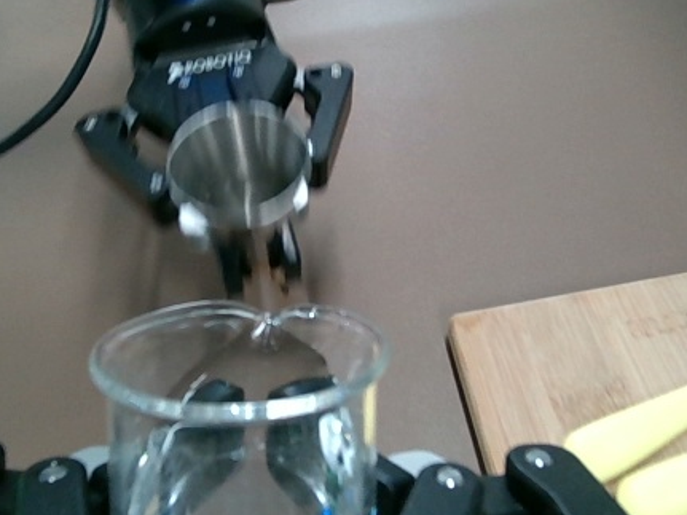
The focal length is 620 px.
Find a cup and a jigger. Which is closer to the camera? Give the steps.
Cup: pixel (241, 421), depth ≈ 10.6 cm
Jigger: pixel (241, 166), depth ≈ 21.9 cm
Comparison: 10.6 < 21.9
Closer to the camera: cup
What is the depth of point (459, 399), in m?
0.311
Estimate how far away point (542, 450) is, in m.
0.108
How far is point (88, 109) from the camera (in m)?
0.507
